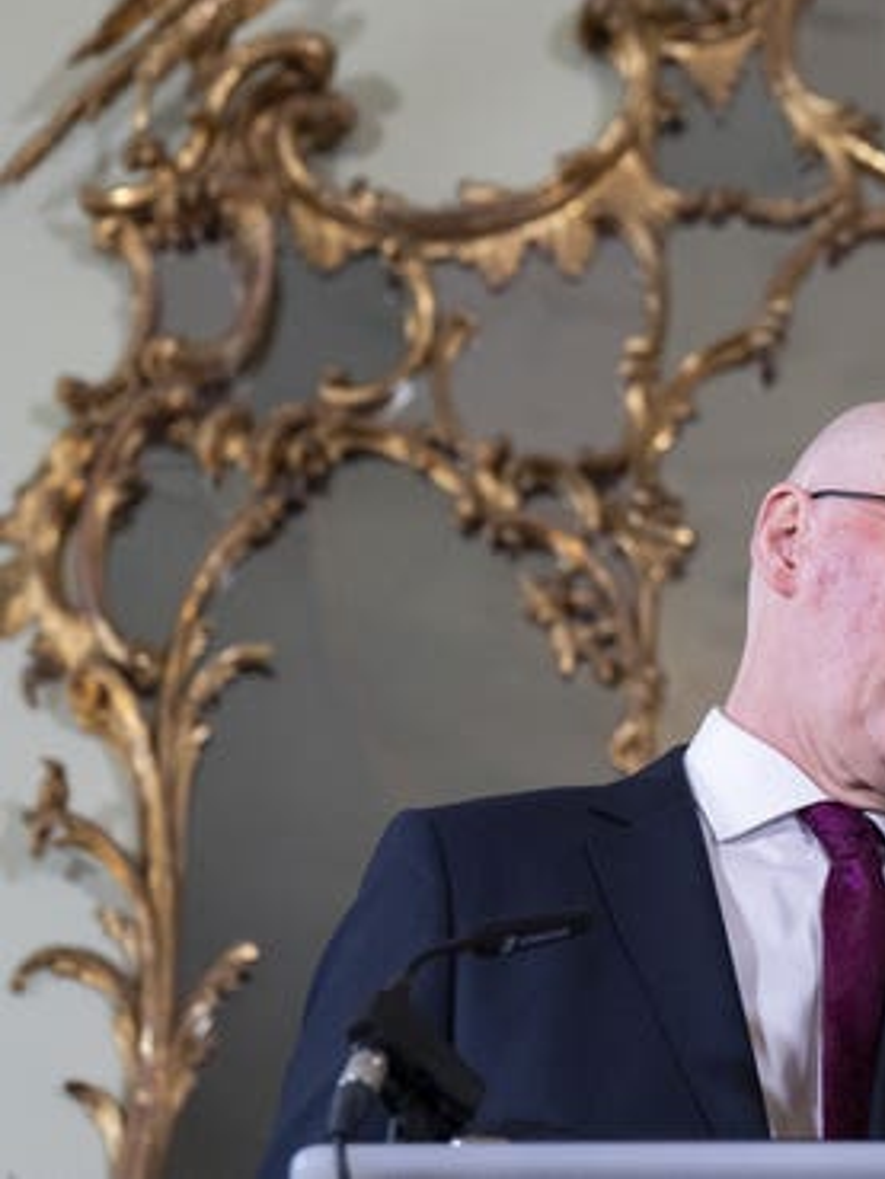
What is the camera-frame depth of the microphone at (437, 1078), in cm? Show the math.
Opposite edges: (328, 1138), (586, 916)
Real span across the line of sight ≈ 20.1 cm
Apparent span = sqrt((586 - 328)^2 + (1138 - 916)^2) = 340 px
Focal length ≈ 6750 px
Depth = focal length * real span / apparent span = 6750 * 20.1 / 340 = 399.0 cm
